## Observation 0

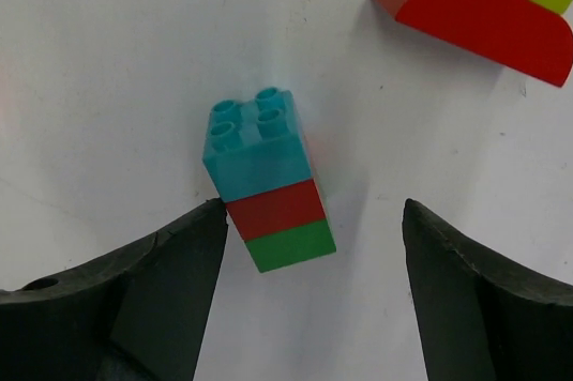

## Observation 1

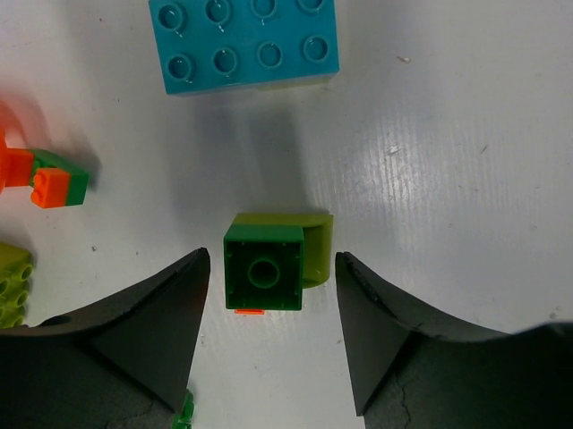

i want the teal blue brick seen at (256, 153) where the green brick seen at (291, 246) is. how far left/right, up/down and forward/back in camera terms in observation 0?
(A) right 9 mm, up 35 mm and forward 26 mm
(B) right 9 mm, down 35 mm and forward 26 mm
B
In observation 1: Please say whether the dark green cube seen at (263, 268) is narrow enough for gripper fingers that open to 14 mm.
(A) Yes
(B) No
B
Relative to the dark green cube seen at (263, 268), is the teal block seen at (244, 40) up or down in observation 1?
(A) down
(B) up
B
